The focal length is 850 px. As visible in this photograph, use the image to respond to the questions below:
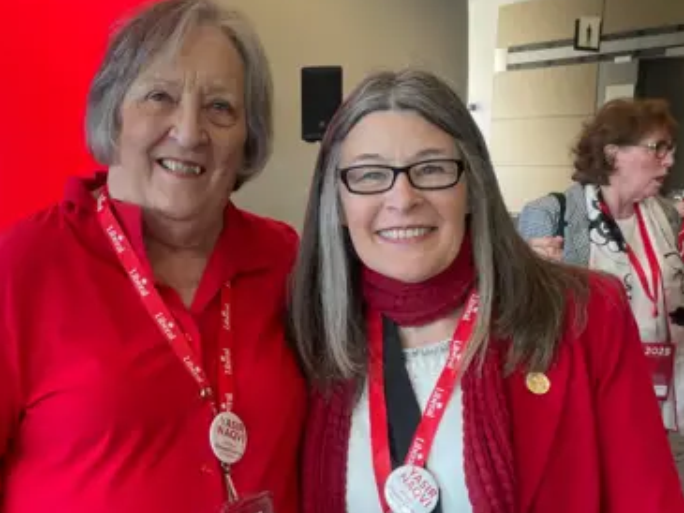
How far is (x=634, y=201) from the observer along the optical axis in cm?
281

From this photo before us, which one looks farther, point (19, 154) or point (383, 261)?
point (19, 154)

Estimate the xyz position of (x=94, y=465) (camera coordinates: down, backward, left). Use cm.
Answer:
(29, -116, 35)

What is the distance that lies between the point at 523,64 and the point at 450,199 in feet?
37.9

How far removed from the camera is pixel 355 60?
21.4 feet

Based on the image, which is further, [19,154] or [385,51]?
[385,51]

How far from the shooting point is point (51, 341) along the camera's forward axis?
117 centimetres

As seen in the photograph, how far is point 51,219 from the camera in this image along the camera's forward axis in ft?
4.16

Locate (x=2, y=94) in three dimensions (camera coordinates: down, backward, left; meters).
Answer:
(-0.80, -4.08, 1.67)

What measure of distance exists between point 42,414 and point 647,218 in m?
2.20

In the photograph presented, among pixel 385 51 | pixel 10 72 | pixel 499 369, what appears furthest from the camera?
pixel 385 51

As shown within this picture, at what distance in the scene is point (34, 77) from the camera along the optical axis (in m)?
4.19

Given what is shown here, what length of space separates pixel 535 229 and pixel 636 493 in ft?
5.38

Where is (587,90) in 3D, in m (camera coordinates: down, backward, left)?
(-2.16, -11.55, -3.18)

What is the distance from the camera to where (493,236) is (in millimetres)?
1331

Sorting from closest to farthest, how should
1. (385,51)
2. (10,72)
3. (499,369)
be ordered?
1. (499,369)
2. (10,72)
3. (385,51)

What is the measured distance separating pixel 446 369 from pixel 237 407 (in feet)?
1.05

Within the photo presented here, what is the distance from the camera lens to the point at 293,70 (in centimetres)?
618

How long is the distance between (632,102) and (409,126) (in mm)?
1916

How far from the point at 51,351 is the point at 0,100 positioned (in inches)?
130

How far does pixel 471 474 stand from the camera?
1211 millimetres

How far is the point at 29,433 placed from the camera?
1.17 meters

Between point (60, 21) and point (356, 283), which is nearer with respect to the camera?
point (356, 283)
